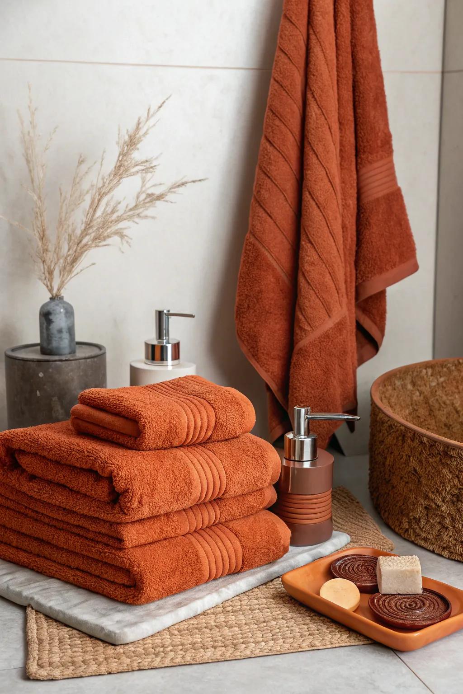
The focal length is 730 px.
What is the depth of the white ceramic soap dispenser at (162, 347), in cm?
96.8
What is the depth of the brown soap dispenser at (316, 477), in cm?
85.1
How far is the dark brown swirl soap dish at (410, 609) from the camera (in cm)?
69.6
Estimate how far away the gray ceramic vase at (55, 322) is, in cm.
96.2
